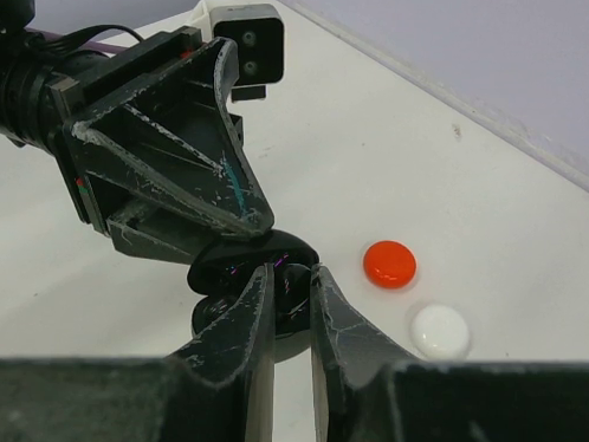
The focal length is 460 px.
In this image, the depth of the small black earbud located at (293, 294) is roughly 164 millimetres.
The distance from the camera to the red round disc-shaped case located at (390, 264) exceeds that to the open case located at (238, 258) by 263 millimetres.
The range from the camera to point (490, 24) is 516 millimetres.
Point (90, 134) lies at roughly 168 millimetres from the camera.
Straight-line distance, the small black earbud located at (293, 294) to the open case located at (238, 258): 24 millimetres.
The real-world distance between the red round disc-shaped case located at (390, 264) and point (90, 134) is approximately 312 millimetres.
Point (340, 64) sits 654 millimetres from the camera.
